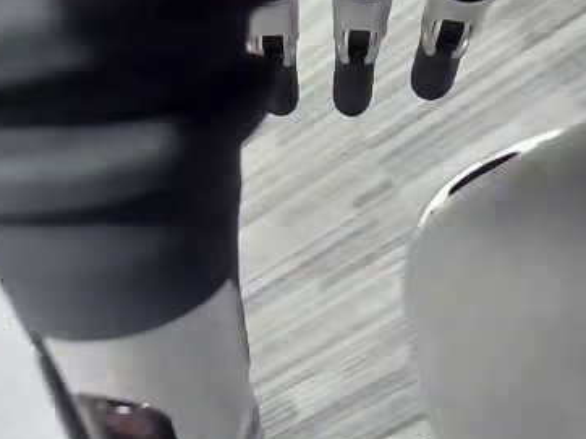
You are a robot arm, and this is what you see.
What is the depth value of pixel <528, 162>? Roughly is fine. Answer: 15 cm
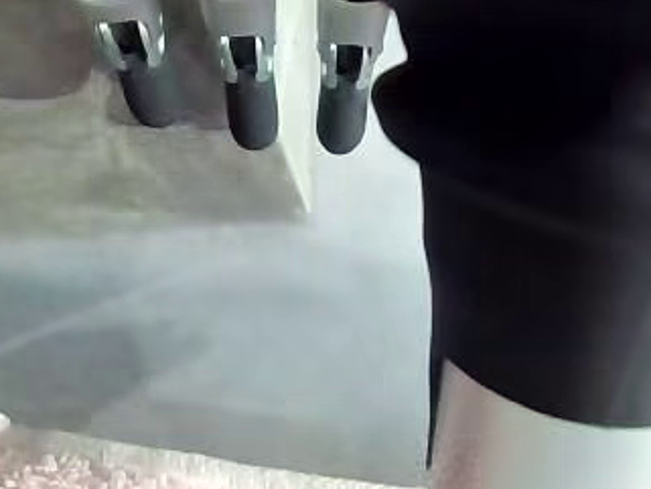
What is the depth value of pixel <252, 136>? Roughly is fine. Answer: 16 cm
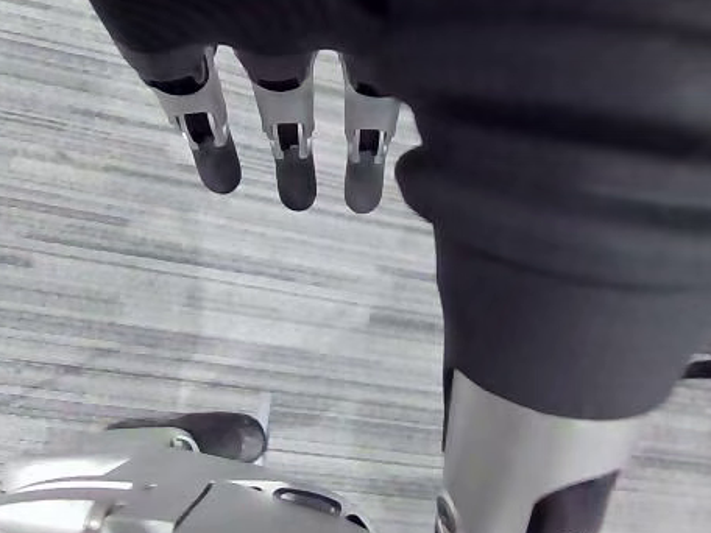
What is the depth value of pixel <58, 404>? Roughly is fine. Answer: 54 cm
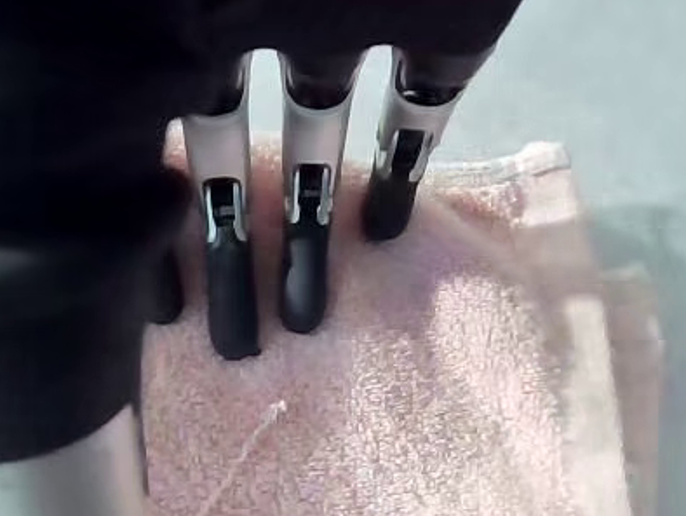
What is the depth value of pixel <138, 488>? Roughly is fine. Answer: 7 cm
